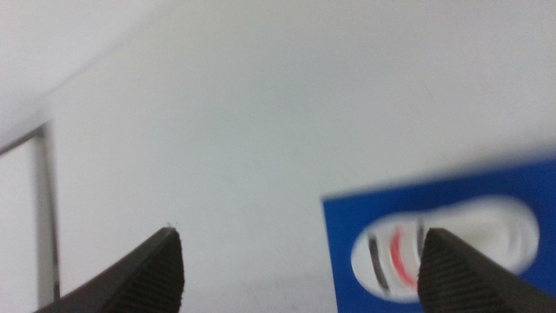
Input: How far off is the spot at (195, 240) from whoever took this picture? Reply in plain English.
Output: The z-distance from the camera to the spot at (195, 240) is 16 in.
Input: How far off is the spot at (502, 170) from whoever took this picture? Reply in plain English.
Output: The z-distance from the camera to the spot at (502, 170) is 11 in.
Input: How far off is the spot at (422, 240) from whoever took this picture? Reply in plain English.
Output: The z-distance from the camera to the spot at (422, 240) is 11 in.
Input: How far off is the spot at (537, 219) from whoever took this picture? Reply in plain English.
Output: The z-distance from the camera to the spot at (537, 219) is 10 in.
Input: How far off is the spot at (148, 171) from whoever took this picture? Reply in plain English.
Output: The z-distance from the camera to the spot at (148, 171) is 18 in.
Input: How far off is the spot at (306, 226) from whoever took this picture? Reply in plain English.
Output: The z-distance from the camera to the spot at (306, 226) is 14 in.
